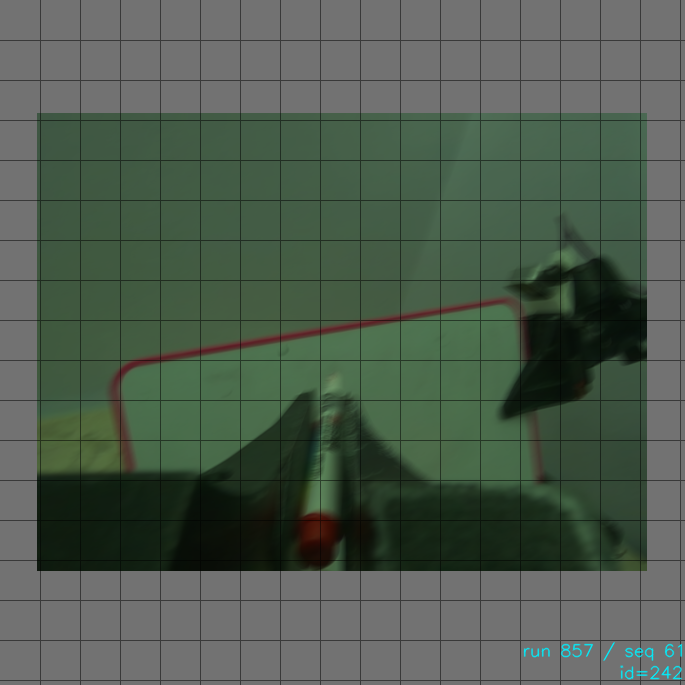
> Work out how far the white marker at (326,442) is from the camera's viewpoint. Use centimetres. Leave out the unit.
11.7
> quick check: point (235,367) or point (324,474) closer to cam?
point (324,474)
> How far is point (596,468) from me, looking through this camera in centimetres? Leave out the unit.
74.0
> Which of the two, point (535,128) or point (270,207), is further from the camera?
point (535,128)
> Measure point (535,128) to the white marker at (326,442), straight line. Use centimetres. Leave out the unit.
90.0
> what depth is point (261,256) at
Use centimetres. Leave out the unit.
68.3
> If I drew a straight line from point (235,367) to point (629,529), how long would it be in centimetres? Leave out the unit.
82.3
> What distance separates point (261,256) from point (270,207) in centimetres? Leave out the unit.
8.8
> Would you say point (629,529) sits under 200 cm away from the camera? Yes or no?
Yes
